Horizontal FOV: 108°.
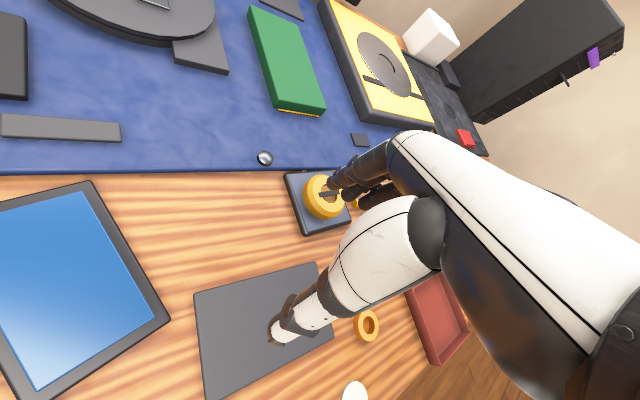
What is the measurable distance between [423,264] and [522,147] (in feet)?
8.209

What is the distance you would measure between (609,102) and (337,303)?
2.513m

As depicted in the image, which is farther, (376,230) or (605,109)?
(605,109)

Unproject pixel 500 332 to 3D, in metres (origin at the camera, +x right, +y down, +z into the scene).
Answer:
(0.052, 0.038, 0.068)

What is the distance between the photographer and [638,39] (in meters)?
1.463

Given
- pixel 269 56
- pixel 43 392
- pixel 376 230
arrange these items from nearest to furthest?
pixel 376 230, pixel 43 392, pixel 269 56

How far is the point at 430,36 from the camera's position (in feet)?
3.481

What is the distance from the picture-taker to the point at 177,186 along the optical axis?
0.346 m

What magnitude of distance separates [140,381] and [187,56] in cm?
46.8

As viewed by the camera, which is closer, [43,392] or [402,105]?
[43,392]

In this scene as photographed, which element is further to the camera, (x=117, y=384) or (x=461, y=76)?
(x=461, y=76)

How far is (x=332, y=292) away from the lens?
0.424ft

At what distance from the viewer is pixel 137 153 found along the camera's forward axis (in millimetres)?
320

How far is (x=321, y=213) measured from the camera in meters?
0.433

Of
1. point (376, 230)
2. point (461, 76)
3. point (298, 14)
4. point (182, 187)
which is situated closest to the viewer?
point (376, 230)

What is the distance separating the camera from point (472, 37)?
6.642 feet

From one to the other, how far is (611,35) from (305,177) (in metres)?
1.368

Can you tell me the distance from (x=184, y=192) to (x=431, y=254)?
35.5 cm

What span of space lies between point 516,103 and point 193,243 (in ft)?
5.437

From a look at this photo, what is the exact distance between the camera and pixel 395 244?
99 mm

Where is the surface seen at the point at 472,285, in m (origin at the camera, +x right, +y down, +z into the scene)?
(0.049, 0.027, 0.075)

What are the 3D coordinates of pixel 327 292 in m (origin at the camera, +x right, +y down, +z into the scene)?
(0.004, 0.052, 0.131)

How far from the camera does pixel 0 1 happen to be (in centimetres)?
29.5
